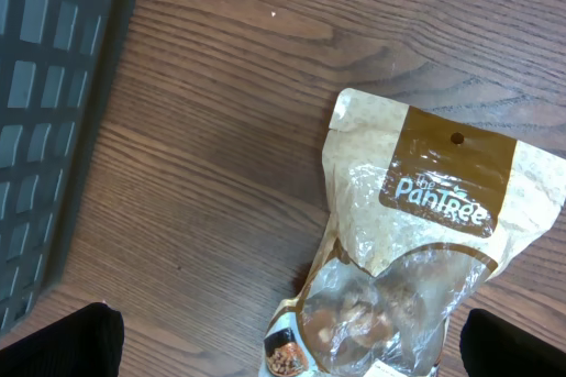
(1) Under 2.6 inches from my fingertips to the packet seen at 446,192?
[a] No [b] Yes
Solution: a
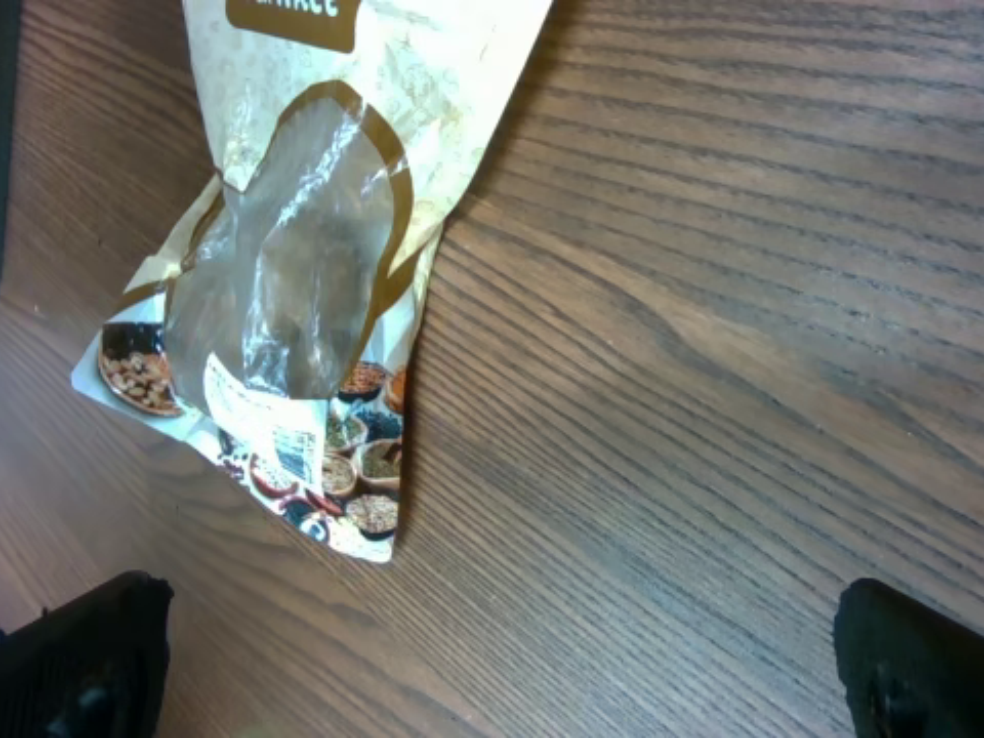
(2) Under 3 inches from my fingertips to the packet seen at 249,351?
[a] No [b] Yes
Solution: a
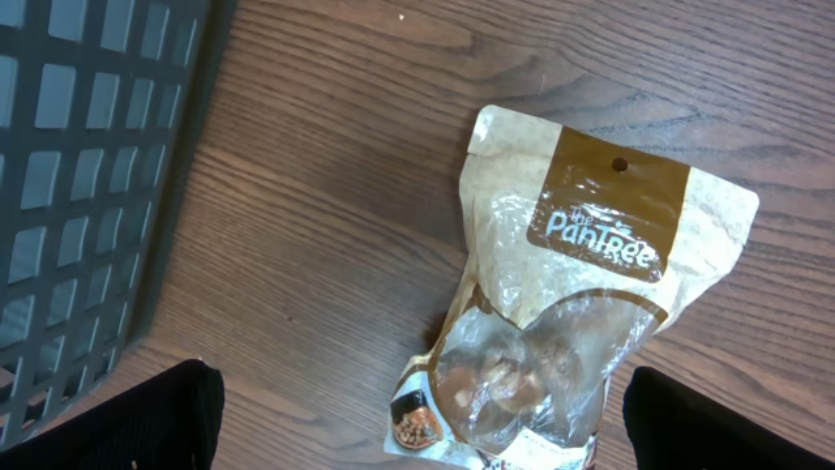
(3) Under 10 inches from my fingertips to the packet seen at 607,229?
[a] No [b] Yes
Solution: b
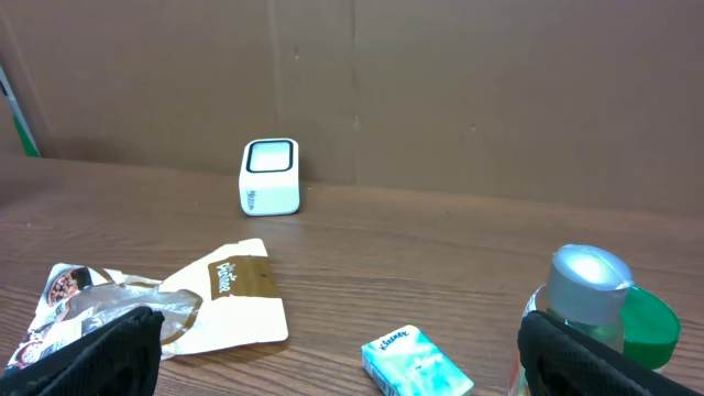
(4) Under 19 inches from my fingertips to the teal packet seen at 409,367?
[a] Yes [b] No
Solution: a
